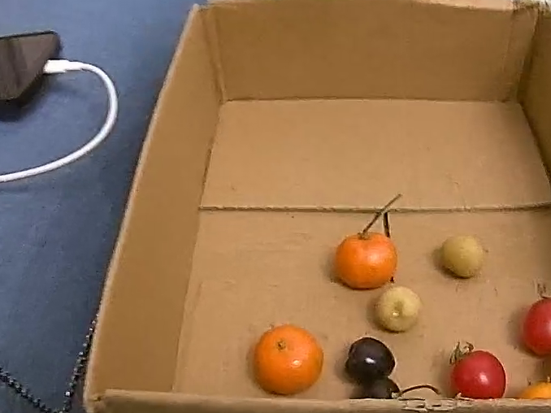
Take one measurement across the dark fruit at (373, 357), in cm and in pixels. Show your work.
True span: about 2.8 cm
Endpoints: (344, 368), (391, 351)
Span in pixels = sqrt((391 - 344)^2 + (368 - 351)^2) = 50 px
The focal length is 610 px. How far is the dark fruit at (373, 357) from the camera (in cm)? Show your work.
Distance = focal length * true span / span in pixels = 610 * 2.8 / 50 = 34.2 cm
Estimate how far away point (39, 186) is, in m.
0.32
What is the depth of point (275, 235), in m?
0.42
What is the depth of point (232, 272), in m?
0.41
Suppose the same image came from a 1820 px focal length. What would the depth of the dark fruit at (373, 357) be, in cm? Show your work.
Distance = focal length * true span / span in pixels = 1820 * 2.8 / 50 = 101.9 cm
